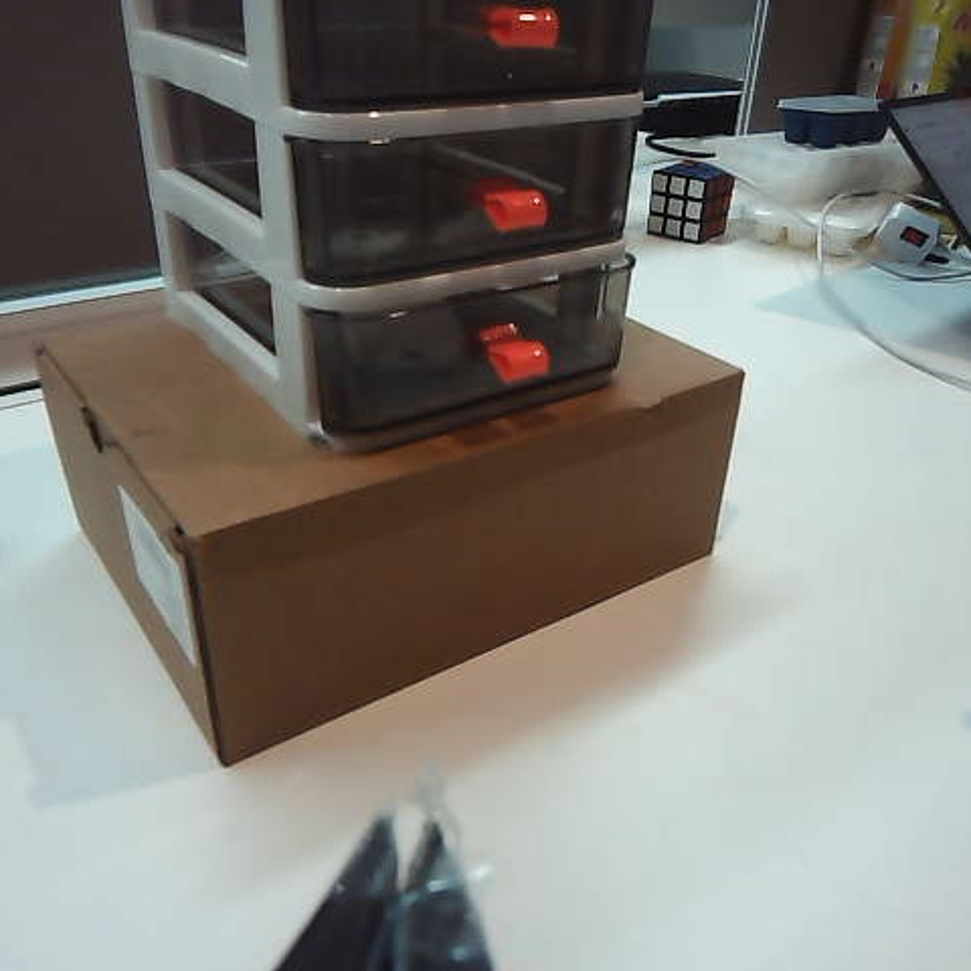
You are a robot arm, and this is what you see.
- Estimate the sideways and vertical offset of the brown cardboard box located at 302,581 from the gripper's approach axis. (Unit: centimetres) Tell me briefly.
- Shift 5.4 centimeters to the left and 8.7 centimeters down.
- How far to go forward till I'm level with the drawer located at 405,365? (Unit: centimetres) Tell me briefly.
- Something like 21.5 centimeters.
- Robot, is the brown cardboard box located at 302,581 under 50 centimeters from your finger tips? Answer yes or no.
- yes
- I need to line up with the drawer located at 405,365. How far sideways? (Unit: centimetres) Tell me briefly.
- Approximately 2.2 centimeters to the left.
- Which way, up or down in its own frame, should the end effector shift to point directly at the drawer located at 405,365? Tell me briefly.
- Move the gripper down.
